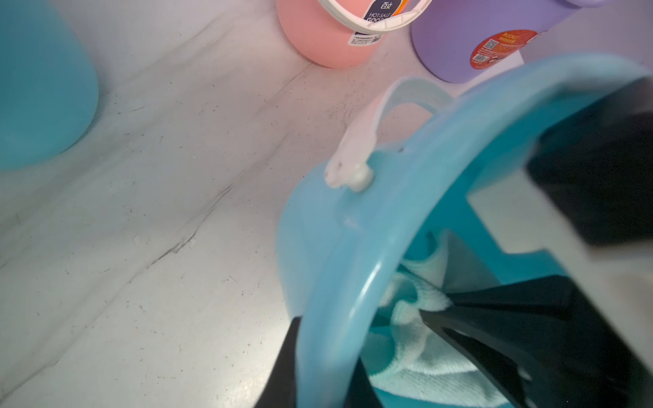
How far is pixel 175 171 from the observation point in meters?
0.279

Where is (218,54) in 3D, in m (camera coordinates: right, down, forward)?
(-0.145, -0.192, 0.321)

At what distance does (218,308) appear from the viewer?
0.264 meters

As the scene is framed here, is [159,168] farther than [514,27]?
No

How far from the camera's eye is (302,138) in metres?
0.332

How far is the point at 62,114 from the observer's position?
21.6cm

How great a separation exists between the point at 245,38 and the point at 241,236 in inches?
10.64

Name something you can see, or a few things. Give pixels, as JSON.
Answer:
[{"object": "bucket", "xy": [406, 170]}]

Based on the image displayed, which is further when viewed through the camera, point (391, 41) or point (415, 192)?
point (391, 41)

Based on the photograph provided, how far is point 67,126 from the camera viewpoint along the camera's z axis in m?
0.230

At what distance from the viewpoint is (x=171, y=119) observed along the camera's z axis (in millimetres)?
289

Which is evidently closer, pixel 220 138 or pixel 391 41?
pixel 220 138

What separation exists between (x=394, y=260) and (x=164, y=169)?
30.4cm

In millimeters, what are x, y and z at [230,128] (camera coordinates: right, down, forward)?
(-123, -91, 306)

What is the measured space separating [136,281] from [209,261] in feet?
0.242

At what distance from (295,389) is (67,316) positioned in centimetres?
30.5

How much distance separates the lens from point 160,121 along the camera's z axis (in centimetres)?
28.5

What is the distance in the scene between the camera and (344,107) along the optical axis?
361mm
